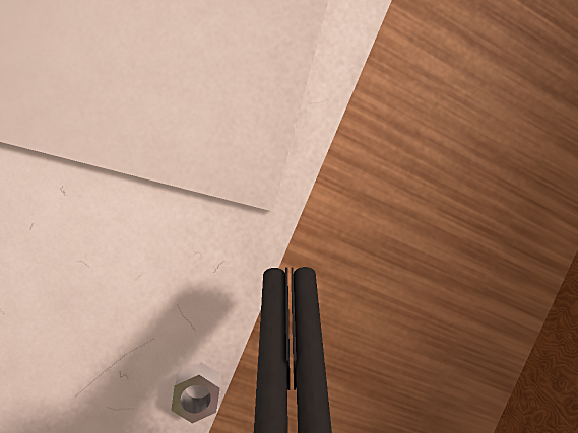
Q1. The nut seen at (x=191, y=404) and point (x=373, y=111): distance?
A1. 5.2 inches

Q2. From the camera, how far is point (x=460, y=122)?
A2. 5.3 inches

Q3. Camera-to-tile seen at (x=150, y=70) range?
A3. 4.4 inches

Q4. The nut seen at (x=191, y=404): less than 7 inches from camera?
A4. yes

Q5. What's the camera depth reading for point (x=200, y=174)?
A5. 4.7 inches

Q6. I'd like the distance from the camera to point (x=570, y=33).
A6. 5.4 inches

